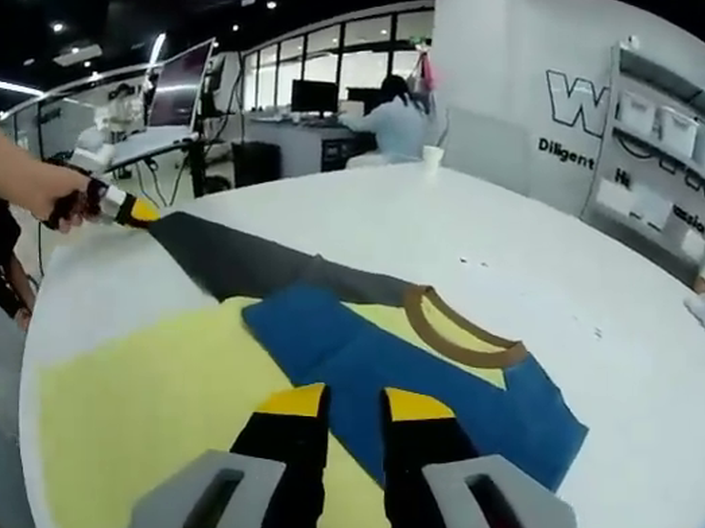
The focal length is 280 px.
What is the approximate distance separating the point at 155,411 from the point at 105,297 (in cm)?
19.4

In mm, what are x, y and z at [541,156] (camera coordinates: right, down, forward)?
(1602, -897, 1907)

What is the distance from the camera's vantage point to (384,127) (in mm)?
1894

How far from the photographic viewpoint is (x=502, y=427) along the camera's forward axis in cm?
17.1

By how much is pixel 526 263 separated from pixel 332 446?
0.399 m

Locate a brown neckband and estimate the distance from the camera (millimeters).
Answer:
[461,338], 256 millimeters

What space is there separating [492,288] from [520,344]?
0.102 meters

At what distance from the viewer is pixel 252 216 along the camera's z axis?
47.0 centimetres

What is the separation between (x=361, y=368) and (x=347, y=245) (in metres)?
0.213

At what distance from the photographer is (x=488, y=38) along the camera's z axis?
1.639m

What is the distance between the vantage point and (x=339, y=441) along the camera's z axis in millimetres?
167

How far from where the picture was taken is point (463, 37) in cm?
177.1

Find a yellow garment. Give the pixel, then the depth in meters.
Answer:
[144,419], 0.149 meters

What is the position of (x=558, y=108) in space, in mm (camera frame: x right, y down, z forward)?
(1706, -1268, 1626)

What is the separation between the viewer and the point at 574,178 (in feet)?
5.717

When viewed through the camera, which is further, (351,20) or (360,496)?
(351,20)

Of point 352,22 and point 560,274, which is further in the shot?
point 352,22

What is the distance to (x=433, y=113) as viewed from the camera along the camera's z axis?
225.5 cm

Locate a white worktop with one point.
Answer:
[603,325]

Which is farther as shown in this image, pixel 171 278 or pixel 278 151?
pixel 278 151
